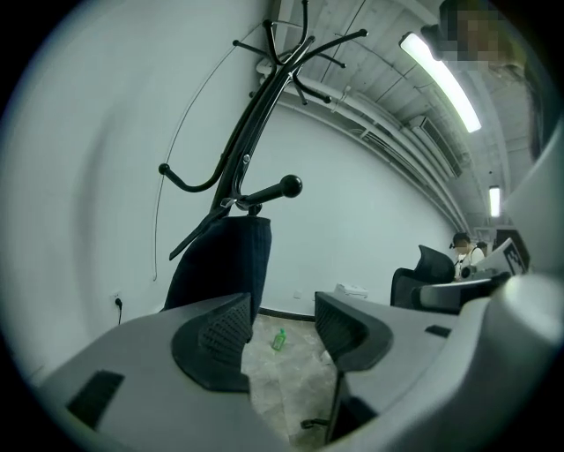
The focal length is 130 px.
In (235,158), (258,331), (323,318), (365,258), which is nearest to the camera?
(323,318)

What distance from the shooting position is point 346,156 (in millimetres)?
1521

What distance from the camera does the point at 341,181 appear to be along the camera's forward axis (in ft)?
4.979

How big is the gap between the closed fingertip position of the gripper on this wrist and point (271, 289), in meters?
1.488

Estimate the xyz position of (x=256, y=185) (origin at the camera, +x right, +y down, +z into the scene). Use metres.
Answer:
(-0.293, -0.437, 1.385)

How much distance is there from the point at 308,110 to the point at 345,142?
0.643 m

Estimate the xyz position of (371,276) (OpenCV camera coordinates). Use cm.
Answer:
(126.4, 72.3, 163.4)

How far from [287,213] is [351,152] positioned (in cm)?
120.9

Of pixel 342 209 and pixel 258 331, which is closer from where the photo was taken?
pixel 258 331

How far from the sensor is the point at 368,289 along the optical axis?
1.637m

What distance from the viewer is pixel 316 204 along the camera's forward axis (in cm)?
148.1

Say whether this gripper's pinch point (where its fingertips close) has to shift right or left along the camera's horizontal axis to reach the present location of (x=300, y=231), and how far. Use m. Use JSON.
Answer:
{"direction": "right", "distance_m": 0.180}

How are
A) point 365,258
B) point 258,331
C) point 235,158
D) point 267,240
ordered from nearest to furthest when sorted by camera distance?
1. point 267,240
2. point 235,158
3. point 258,331
4. point 365,258

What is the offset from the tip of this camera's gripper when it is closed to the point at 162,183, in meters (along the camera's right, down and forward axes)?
(-0.707, -0.304, 0.486)

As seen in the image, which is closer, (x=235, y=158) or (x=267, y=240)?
(x=267, y=240)

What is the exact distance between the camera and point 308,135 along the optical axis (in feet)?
4.732

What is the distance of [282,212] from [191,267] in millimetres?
1339

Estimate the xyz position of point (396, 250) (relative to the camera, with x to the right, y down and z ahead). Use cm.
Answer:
(176.2, 37.4, 169.3)

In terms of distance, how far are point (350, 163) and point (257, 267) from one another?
187.6 centimetres

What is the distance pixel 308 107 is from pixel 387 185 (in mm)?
1562

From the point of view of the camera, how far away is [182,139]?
0.614 metres

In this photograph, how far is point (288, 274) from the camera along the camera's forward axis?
4.792 feet

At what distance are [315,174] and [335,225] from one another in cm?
64.5

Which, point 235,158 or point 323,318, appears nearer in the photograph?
point 323,318

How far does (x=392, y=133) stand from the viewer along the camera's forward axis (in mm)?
1163

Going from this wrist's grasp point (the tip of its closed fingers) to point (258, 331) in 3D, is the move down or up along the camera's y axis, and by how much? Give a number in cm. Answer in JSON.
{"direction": "down", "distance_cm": 98.2}

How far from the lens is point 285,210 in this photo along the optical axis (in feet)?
4.707
